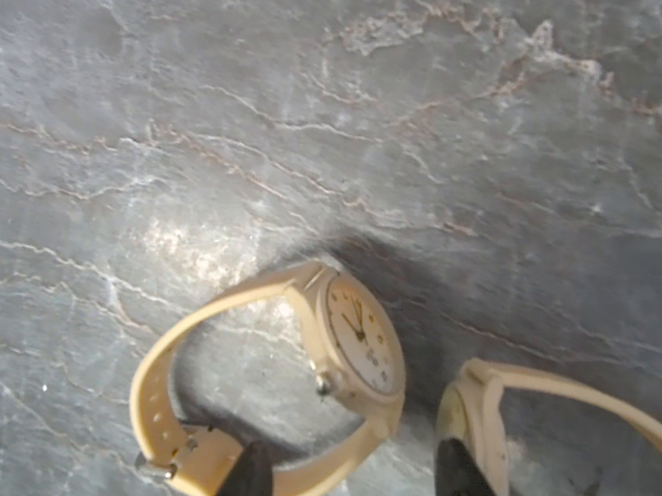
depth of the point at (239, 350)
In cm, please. 14 centimeters
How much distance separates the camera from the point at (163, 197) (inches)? 6 inches
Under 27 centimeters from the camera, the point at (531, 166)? yes
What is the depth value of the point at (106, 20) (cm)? 14 centimeters
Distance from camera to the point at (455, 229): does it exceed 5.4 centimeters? yes
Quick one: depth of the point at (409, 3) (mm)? 117 millimeters
